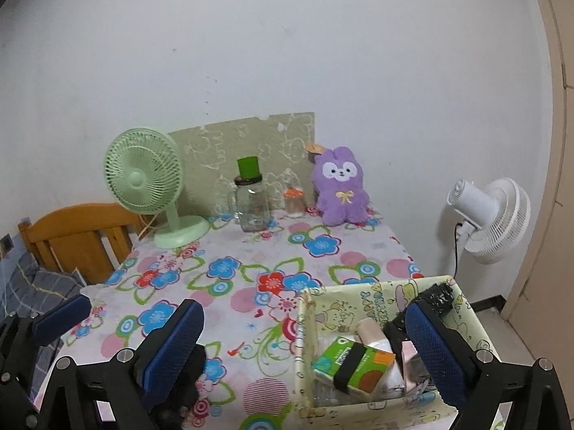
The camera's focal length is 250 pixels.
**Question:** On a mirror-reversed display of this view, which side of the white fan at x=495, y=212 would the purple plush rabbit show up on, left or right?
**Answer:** right

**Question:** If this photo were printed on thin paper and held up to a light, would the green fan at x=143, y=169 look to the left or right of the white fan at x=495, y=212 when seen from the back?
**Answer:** right

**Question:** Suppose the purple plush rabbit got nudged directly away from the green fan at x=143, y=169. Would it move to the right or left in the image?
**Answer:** right

